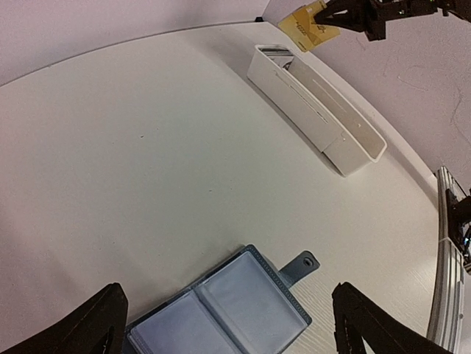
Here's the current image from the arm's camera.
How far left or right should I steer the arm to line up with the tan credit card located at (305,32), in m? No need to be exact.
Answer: right: 0.12m
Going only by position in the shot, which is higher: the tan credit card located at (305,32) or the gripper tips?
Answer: the tan credit card located at (305,32)
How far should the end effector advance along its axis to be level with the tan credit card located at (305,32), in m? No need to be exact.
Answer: 0.35m
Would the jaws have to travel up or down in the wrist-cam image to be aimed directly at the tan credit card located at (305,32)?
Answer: up
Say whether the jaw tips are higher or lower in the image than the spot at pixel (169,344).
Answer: higher
